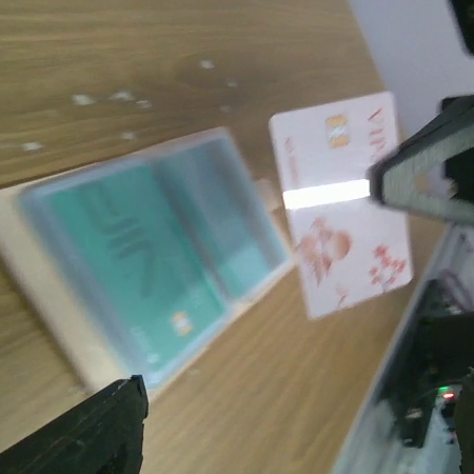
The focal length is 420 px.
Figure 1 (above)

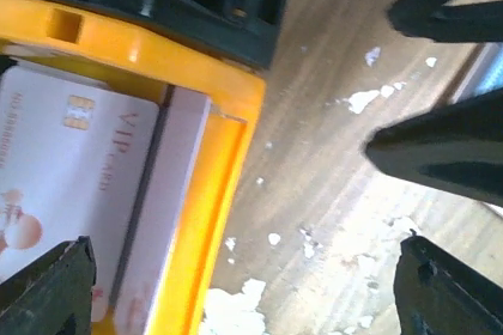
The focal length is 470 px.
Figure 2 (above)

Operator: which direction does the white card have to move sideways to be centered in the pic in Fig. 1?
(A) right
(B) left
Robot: (B)
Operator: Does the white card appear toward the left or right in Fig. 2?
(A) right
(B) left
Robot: (B)
